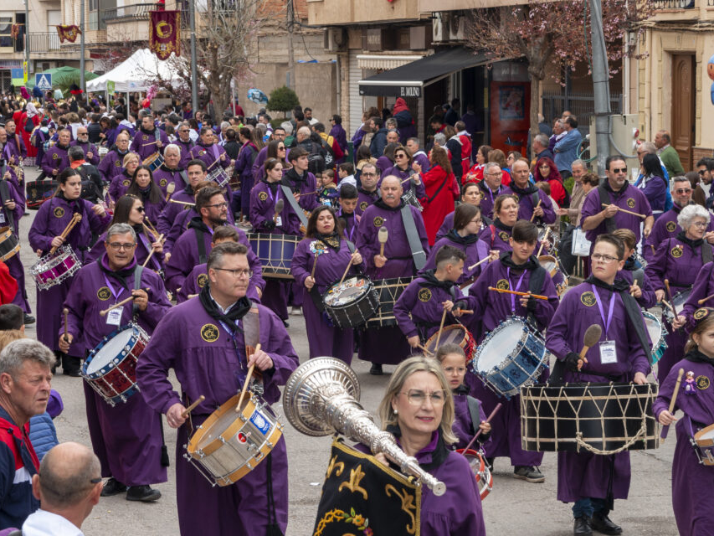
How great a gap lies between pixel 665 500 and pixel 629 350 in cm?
136

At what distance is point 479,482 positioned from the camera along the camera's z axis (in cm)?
624

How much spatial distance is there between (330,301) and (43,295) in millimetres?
3433

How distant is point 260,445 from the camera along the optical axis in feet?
21.1

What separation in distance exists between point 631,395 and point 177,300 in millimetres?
5438

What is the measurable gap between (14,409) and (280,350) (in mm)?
1580

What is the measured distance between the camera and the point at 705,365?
776 centimetres

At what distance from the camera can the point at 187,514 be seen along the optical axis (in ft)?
23.1

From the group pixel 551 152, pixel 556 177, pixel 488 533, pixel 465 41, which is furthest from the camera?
pixel 465 41

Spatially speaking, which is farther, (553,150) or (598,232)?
(553,150)

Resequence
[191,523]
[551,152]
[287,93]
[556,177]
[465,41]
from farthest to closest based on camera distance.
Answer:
[287,93], [465,41], [551,152], [556,177], [191,523]

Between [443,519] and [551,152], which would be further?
[551,152]

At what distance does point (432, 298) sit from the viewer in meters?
10.1

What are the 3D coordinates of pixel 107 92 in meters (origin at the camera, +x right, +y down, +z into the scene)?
(-8.13, -5.72, 44.20)

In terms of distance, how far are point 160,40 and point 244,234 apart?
2435 centimetres

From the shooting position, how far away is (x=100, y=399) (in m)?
9.29

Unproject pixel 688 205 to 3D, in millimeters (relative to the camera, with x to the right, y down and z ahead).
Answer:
(3023, -569, 12220)

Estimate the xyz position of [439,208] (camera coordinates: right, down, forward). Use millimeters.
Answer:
(1084, -772, 17602)

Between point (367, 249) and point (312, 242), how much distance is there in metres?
0.54

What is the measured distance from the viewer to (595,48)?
17718 mm

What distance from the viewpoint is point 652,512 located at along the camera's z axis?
8919mm

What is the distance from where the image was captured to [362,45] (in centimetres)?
4164

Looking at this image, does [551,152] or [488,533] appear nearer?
[488,533]
